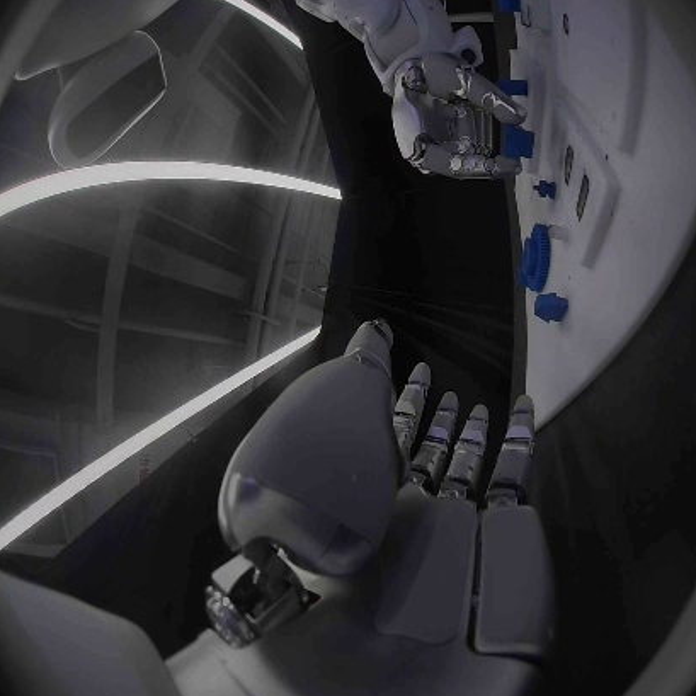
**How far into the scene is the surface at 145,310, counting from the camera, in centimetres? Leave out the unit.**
152

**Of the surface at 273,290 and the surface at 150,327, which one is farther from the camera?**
surface at 273,290

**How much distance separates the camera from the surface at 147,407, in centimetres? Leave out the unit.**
163

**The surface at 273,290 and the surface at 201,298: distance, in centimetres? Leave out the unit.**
77

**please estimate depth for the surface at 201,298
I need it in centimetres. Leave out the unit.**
196

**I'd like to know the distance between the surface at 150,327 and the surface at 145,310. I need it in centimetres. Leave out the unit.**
12

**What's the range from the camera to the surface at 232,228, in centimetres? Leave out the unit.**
219

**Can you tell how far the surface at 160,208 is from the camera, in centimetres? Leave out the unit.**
153

